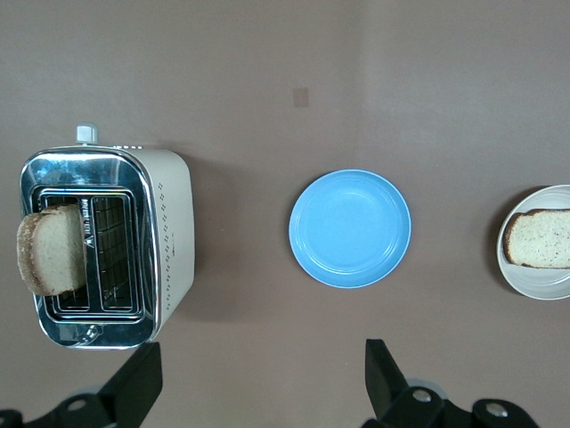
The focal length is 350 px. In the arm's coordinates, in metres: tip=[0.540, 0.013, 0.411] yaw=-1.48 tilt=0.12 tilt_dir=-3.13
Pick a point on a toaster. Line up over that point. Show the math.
Toaster: pixel (170, 232)
Spot straight below the gripper: (283, 204)
Gap right in the image ≈ -0.146 m
Gap up in the image ≈ -0.012 m
Image right, in the arm's axes = (cos(yaw), sin(yaw)) = (cos(-1.48), sin(-1.48)) = (0.091, -0.996)
Image up, in the arm's axes = (-sin(yaw), cos(yaw)) = (0.996, 0.091)
Move = gap right · image right + gap up · image up = -0.146 · (0.091, -0.996) + (-0.012) · (0.996, 0.091) = (-0.025, 0.144) m
New position = tip + move = (0.540, 0.013) + (-0.025, 0.144) = (0.515, 0.157) m
Length of the move = √((-0.025)² + 0.144²) = 0.146 m
Lined up before moving (within 0.02 m)? 0.146 ≥ 0.02, so no
